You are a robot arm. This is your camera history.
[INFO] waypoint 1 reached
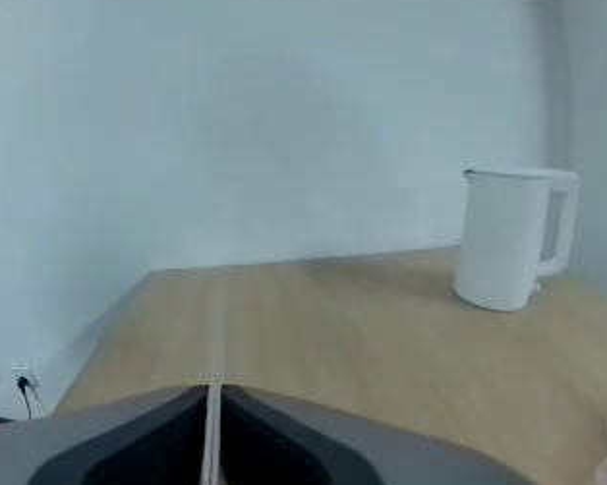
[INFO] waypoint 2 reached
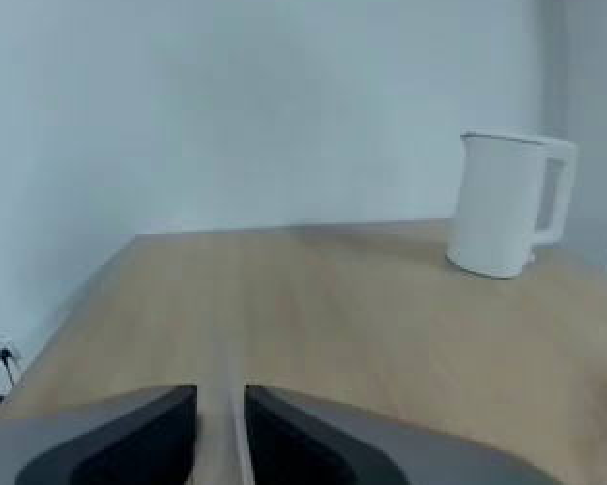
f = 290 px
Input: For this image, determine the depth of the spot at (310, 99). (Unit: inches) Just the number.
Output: 23.8
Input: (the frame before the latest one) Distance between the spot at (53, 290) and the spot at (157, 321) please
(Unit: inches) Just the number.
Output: 17.8
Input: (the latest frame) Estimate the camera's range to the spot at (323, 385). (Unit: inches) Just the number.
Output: 10.6
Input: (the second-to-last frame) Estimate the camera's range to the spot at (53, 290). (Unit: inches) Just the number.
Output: 23.4
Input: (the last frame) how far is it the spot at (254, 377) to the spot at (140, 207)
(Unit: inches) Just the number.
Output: 19.9
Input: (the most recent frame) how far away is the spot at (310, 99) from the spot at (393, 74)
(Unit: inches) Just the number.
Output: 8.1
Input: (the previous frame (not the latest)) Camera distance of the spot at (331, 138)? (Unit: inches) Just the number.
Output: 25.5
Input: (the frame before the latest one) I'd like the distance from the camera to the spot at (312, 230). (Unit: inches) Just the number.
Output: 27.5
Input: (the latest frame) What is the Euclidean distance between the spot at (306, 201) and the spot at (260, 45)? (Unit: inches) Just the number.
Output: 14.0
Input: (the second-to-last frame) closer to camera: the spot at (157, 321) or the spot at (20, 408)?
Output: spot at (157, 321)
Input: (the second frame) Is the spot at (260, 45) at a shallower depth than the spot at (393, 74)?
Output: Yes
